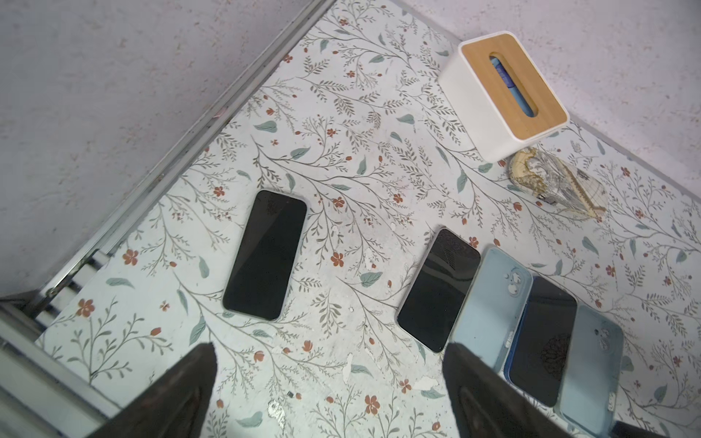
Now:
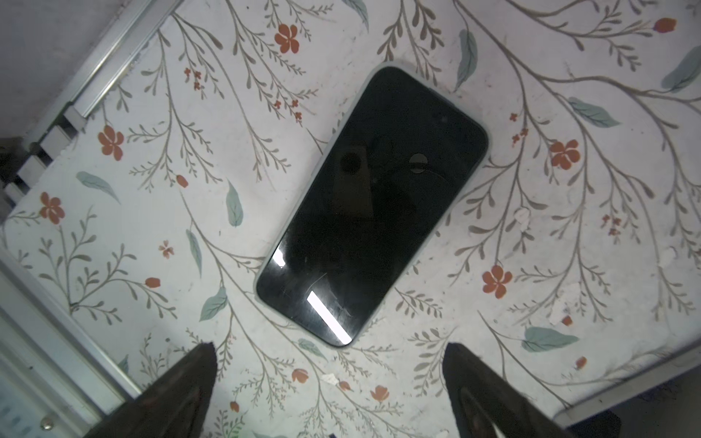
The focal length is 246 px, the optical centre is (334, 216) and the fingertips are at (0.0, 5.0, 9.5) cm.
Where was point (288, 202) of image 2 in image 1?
[231, 255]
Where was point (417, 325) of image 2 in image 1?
[312, 295]
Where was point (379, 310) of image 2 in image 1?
[290, 293]
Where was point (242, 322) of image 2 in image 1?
[217, 334]
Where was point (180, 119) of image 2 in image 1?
[170, 235]
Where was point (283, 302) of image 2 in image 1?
[239, 305]
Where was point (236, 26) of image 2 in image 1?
[195, 192]
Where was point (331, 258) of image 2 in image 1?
[258, 274]
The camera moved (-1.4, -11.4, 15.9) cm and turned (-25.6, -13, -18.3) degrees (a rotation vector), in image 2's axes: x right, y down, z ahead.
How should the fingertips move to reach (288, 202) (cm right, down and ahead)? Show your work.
In image 1: (231, 255)
Lens distortion: small
Without the rotation = (231, 255) rotated by (25.6, 13, 18.3) degrees = (299, 119)
Parallax in y = 119 − 202 = -83 px
Pixels from centre = 119 − 216 = -97 px
Depth = (focal length × move down − pixels from centre × move ahead) ÷ parallax = (246 × (-11.4) − (-97) × 15.9) ÷ (-83) = (-2804.4 − (-1542.3)) ÷ (-83) = -1262.1 ÷ (-83) = 15.2 cm
Right of the camera = (x − centre x) × depth ÷ focal length = (288 − 334) × 15.2 ÷ 246 = -2.8 cm
Down from the camera = (y − centre y) × depth ÷ focal length = (202 − 216) × 15.2 ÷ 246 = -0.9 cm
From the fingertips = (right, down, depth) − fingertips = (-2.8, -0.9, 15.2) − (0.0, 5.0, 9.5) = (-2.8, -5.9, 5.7) cm
Between the fingers? no
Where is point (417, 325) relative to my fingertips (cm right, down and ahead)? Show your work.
In image 1: (312, 295)
Lens distortion: small
Without the rotation = (312, 295) rotated by (25.6, 13, 18.3) degrees = (362, 182)
Parallax in y = 182 − 325 = -143 px
Pixels from centre = 182 − 216 = -34 px
Depth = (focal length × move down − pixels from centre × move ahead) ÷ parallax = (246 × (-11.4) − (-34) × 15.9) ÷ (-143) = (-2804.4 − (-540.6)) ÷ (-143) = -2263.8 ÷ (-143) = 15.8 cm
Right of the camera ≈ 5.4 cm
Down from the camera ≈ 6.6 cm
From the fingertips = (right, down, depth) − fingertips = (5.4, 6.6, 15.8) − (0.0, 5.0, 9.5) = (5.4, 1.6, 6.3) cm
Between the fingers? no
